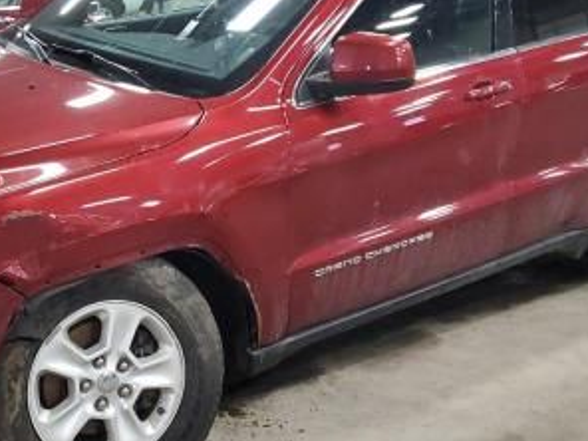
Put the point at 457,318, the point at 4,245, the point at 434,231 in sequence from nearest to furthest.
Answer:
the point at 4,245, the point at 434,231, the point at 457,318

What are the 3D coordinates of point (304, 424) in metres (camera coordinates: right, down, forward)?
(0.04, 0.69, 3.26)

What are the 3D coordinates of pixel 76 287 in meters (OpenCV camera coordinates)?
(-0.58, 0.18, 2.54)

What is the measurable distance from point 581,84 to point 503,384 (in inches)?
46.9

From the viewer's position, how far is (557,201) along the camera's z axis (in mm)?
3911

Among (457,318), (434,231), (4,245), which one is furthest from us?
(457,318)

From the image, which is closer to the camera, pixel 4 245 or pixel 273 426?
pixel 4 245

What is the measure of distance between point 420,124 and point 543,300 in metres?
1.51

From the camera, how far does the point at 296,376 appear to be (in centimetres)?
360

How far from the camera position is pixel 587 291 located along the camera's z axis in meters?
4.54

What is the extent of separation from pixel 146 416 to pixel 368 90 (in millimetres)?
1186

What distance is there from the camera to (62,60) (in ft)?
10.6

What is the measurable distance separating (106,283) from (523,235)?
6.22 feet

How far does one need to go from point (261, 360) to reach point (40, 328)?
2.65ft

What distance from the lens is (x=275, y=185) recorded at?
2.89m

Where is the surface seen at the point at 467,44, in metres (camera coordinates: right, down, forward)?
(0.61, -0.62, 3.46)

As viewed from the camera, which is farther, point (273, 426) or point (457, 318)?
point (457, 318)

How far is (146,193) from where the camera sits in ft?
8.52

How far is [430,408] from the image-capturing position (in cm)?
340

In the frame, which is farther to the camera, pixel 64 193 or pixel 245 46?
pixel 245 46

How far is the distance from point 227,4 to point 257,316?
3.48ft

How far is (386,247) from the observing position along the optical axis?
3.27 meters

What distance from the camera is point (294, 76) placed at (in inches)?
116
